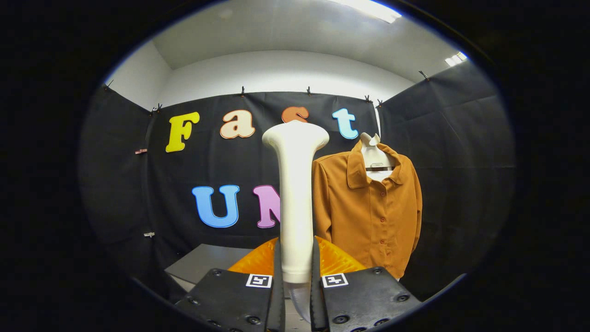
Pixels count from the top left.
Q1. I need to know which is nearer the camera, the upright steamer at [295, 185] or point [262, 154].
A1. upright steamer at [295, 185]

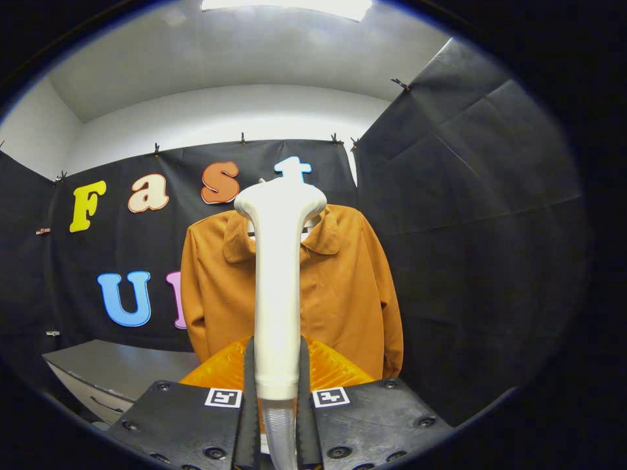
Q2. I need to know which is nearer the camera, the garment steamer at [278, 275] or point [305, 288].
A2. garment steamer at [278, 275]

